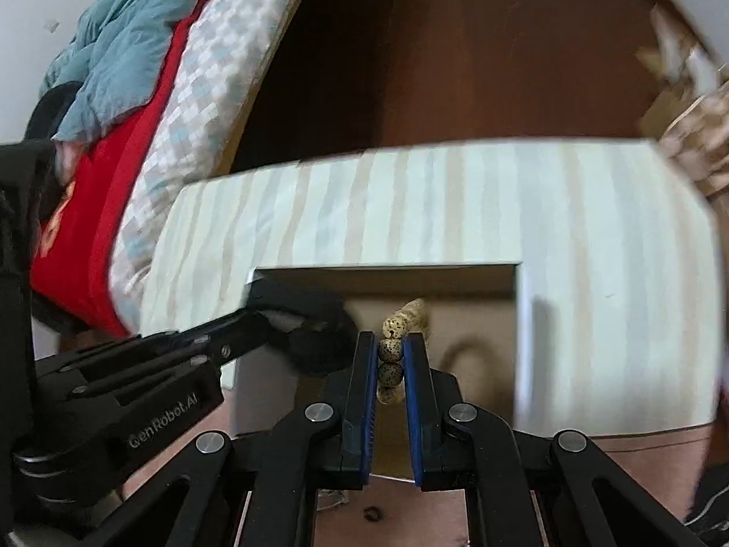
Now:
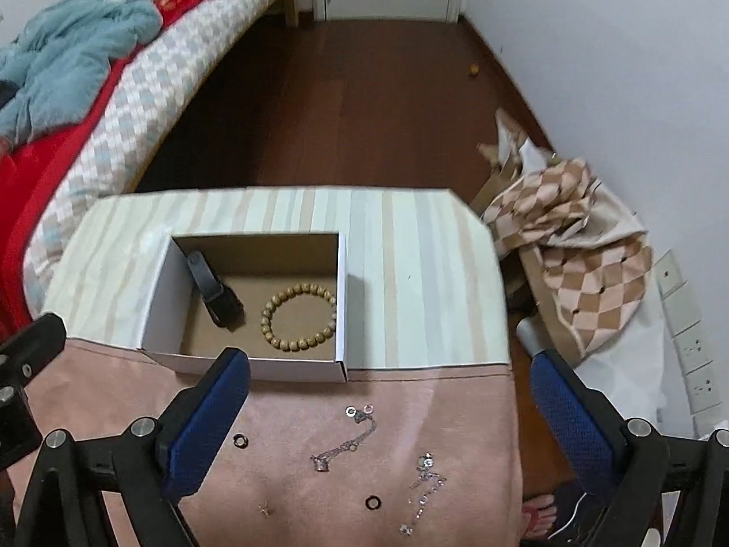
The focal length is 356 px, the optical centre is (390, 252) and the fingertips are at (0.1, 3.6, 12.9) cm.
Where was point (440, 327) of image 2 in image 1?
[645, 367]
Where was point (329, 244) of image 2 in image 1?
[497, 270]
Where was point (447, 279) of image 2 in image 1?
[659, 290]
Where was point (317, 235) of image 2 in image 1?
[480, 263]
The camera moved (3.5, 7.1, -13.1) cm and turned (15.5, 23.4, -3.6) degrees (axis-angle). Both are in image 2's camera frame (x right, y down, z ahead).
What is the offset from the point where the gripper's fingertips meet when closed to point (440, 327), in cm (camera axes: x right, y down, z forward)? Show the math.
In image 1: (645, 367)
Lens distortion: too large to triangulate
Estimated depth ≈ 33.6 cm
Right of the camera = (x - centre x) * depth / focal length = (440 - 390) * 33.6 / 356 = 4.7 cm
Down from the camera = (y - centre y) * depth / focal length = (327 - 252) * 33.6 / 356 = 7.1 cm
From the fingertips = (right, down, depth) - fingertips = (4.7, 7.1, 33.6) - (0.1, 3.6, 12.9) = (4.6, 3.5, 20.7) cm
Would the fingertips close on that exact spot? no
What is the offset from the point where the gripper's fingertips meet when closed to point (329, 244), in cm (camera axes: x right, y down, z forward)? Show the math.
In image 1: (497, 270)
Lens distortion: small
Corrected for the turn = (497, 270) rotated by (-15.5, -23.4, 3.6) degrees = (345, 371)
Disparity in y = 371 - 244 = 127 px
Pixels from centre = 371 - 252 = 119 px
Depth = (focal length * move down - pixels from centre * move ahead) / disparity = (356 * 7.1 - 119 * (-13.1)) / 127 = (2527.6 - (-1558.9)) / 127 = 4086.5 / 127 = 32.2 cm
Right of the camera = (x - centre x) * depth / focal length = (329 - 390) * 32.2 / 356 = -5.5 cm
Down from the camera = (y - centre y) * depth / focal length = (244 - 252) * 32.2 / 356 = -0.7 cm
From the fingertips = (right, down, depth) - fingertips = (-5.5, -0.7, 32.2) - (0.1, 3.6, 12.9) = (-5.6, -4.3, 19.3) cm
Would the fingertips close on that exact spot? no
